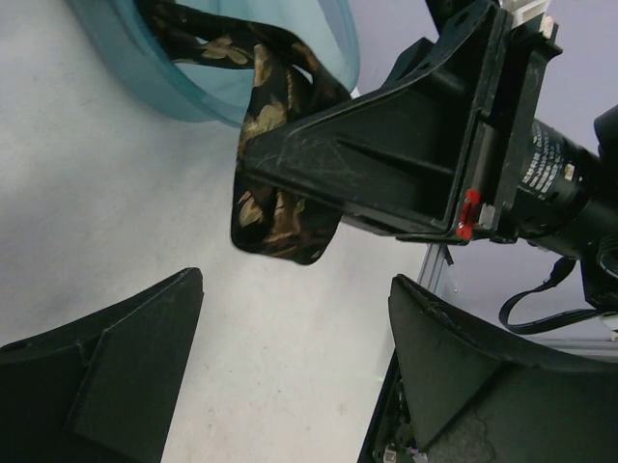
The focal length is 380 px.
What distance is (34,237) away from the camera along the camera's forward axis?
197mm

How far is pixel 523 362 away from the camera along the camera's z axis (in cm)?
6.4

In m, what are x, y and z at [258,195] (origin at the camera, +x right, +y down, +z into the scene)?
(-0.019, -0.016, 0.147)

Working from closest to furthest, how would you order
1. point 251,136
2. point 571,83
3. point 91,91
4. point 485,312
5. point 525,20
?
point 251,136 → point 525,20 → point 91,91 → point 571,83 → point 485,312

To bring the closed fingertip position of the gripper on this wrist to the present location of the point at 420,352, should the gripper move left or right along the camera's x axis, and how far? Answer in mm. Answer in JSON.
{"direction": "right", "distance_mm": 36}

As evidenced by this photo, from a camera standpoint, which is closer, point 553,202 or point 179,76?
point 553,202

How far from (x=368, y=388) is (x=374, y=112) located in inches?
14.36

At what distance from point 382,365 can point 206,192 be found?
1.023 ft

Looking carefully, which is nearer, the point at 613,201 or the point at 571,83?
the point at 613,201

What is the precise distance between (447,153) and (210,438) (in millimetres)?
240

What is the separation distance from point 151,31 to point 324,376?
1.043 ft

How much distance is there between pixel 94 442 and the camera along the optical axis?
76mm

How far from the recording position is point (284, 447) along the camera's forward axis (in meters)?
0.32

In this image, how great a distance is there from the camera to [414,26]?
486 mm

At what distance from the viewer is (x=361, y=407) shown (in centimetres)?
41.7

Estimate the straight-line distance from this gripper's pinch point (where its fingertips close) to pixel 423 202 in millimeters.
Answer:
60

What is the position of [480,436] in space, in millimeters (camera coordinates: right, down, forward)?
(32, 37, 69)

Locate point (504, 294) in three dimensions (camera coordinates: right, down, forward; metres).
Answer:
(0.369, 0.110, 0.704)

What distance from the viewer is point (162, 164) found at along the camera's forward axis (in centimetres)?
26.3

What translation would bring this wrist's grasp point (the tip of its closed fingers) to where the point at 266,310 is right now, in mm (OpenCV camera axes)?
(-30, 46, 172)

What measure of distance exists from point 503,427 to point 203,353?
238 millimetres

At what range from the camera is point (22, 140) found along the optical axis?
199 mm

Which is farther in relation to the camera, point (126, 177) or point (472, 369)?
point (126, 177)

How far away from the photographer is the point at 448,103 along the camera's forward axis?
15.4cm

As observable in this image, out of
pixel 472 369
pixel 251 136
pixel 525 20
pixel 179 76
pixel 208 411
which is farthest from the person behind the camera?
pixel 208 411

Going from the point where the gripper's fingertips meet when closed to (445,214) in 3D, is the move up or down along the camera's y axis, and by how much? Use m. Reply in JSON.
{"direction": "up", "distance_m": 0.025}

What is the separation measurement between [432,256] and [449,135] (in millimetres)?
522
